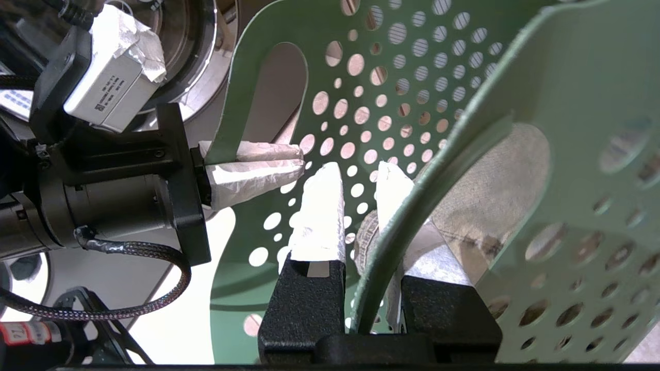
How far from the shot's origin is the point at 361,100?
24.5cm

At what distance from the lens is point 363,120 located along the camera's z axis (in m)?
0.252

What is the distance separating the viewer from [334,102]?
0.781 ft

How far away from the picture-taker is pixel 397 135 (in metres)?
0.272

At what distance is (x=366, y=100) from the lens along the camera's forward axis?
24.7 cm

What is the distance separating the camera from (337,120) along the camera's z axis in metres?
0.245

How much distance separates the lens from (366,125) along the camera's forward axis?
0.836ft

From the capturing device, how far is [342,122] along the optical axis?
9.72 inches
